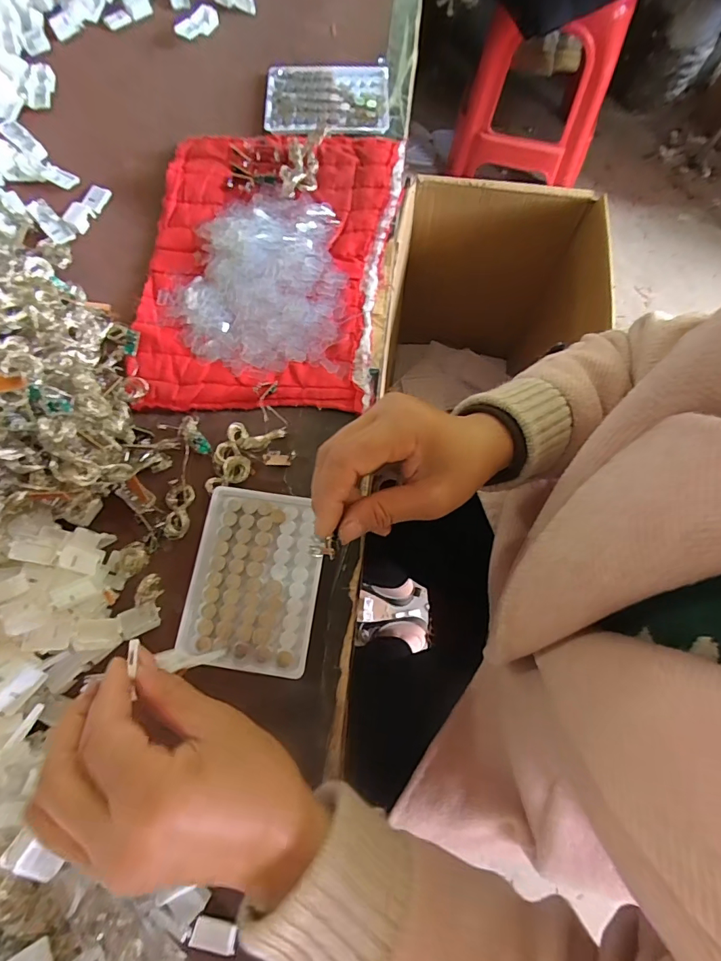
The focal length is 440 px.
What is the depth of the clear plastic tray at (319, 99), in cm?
47.9
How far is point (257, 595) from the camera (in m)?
0.329
